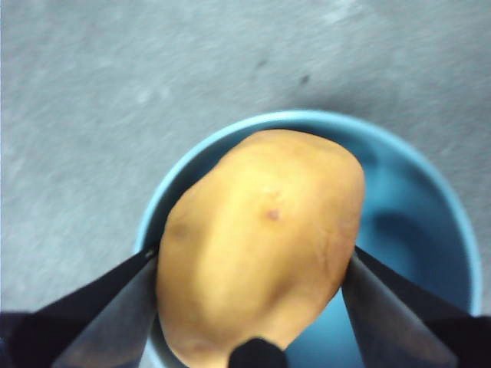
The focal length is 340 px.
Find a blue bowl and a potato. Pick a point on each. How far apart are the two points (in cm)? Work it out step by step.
Blue bowl: at (416, 229), depth ≈ 13.9 cm
Potato: at (258, 243), depth ≈ 8.8 cm
Gap in the image plane ≈ 6.4 cm
Depth gap = 13.9 - 8.8 = 5.1 cm
Straight-line distance = √(gap in the image plane² + depth gap²) = √(6.4² + 5.1²) = 8.2 cm
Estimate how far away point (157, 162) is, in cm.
18.7
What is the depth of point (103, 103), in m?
0.191
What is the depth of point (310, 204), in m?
0.095
